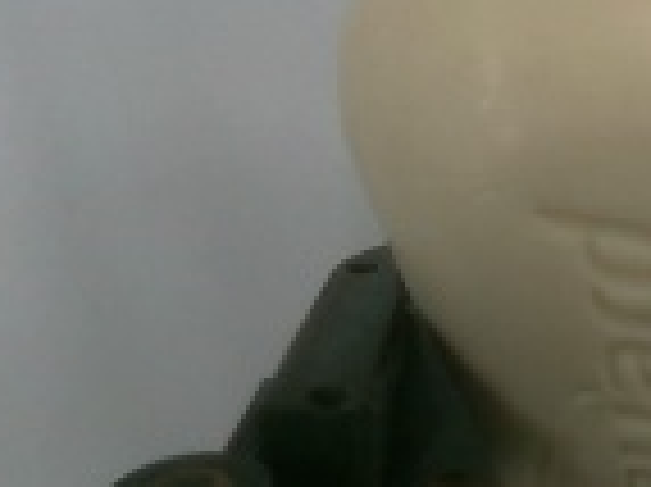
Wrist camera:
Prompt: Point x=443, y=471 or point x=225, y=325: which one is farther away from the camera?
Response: Point x=225, y=325.

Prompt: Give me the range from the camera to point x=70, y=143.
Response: 5.8 inches.

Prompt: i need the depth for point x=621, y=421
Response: 3.0 inches.

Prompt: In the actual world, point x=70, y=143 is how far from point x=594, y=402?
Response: 3.7 inches.

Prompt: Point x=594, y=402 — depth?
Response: 3.0 inches.

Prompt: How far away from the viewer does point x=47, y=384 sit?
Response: 6.1 inches.

